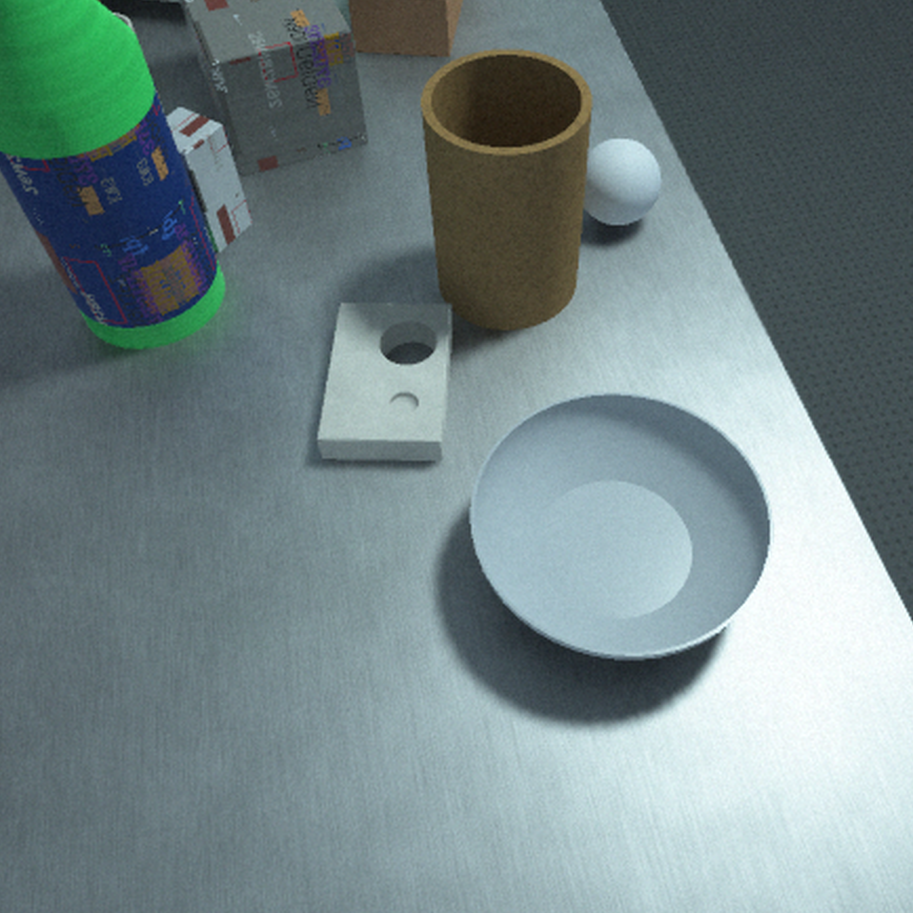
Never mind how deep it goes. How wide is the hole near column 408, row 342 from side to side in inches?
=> 1 inch.
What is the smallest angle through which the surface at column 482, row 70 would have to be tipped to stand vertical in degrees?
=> 1°.
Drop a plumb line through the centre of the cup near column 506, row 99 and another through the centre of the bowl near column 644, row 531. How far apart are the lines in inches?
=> 6 inches.
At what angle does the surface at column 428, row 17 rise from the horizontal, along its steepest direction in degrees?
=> 90°.
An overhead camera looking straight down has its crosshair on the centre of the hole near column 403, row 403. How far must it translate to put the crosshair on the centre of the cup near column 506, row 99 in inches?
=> 4 inches.
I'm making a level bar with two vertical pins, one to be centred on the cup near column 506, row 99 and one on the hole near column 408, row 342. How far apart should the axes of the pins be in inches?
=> 3 inches.
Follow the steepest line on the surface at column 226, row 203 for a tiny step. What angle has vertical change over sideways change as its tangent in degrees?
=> 90°.
